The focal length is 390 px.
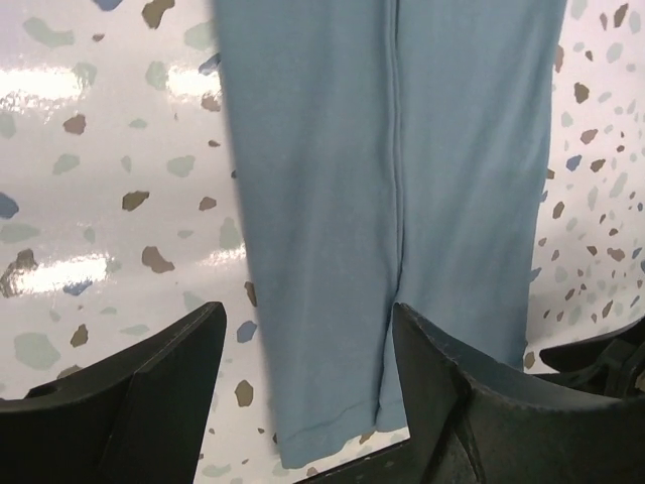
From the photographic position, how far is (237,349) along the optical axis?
25.4 centimetres

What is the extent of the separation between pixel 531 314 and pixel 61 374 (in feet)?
1.20

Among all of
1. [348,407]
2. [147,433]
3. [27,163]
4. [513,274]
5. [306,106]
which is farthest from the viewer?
[513,274]

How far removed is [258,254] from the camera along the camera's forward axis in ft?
0.80

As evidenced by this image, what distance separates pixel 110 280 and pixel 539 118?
32.6cm

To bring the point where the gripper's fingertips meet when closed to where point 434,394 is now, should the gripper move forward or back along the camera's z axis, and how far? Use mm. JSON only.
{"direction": "back", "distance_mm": 56}

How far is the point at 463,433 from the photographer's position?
74 mm

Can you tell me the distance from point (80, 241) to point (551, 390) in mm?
220

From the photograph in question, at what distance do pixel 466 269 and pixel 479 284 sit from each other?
0.071 ft

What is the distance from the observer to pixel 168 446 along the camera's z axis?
0.308 ft

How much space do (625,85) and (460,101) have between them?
0.18m

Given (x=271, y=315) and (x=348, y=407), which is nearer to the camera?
(x=271, y=315)

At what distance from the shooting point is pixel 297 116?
234mm

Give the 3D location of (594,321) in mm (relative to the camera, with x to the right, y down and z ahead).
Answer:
(274, 78, 401)

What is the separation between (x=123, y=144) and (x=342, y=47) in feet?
0.45

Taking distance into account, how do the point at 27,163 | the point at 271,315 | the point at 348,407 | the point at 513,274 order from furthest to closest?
the point at 513,274, the point at 348,407, the point at 271,315, the point at 27,163

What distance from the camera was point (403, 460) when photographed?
0.33 metres

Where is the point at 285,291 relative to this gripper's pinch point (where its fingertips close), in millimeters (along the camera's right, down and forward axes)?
(-20, 6, 110)

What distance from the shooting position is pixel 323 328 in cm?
27.5

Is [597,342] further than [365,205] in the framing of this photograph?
Yes

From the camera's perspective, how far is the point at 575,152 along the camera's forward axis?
33.4cm

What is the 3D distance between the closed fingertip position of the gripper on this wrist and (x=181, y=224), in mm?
112

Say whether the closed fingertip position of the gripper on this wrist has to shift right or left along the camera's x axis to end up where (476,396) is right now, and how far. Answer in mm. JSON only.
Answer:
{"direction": "right", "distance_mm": 34}

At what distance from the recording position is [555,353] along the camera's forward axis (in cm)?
33.8

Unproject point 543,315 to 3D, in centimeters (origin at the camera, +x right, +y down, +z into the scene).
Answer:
(20.2, 6.6, 36.8)

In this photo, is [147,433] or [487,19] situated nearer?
[147,433]

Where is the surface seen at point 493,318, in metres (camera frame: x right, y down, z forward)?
(0.143, 0.063, 0.340)
